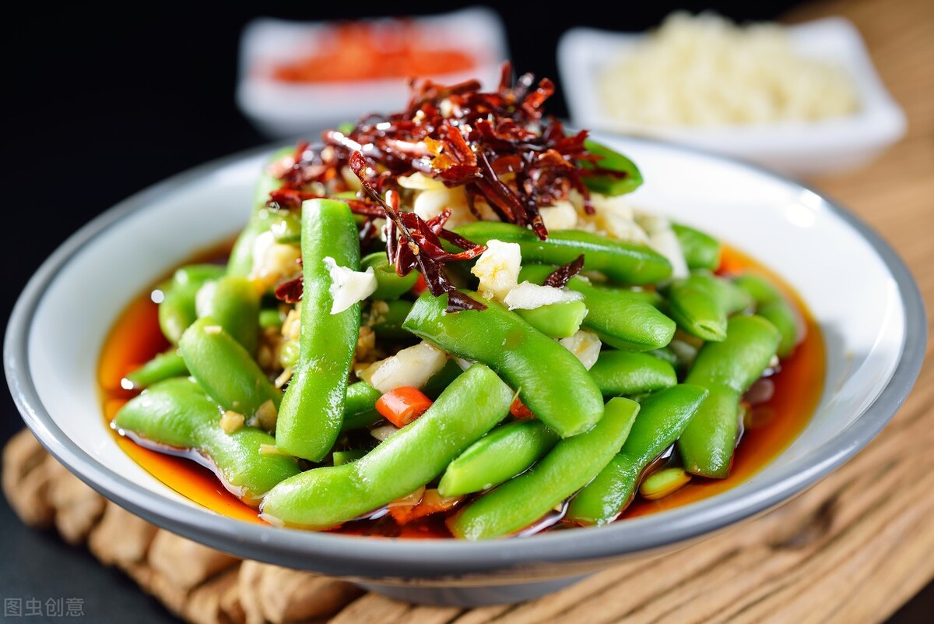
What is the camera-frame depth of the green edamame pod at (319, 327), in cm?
30.0
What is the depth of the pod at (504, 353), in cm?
30.3
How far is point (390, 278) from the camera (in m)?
0.336
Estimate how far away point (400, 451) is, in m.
0.293
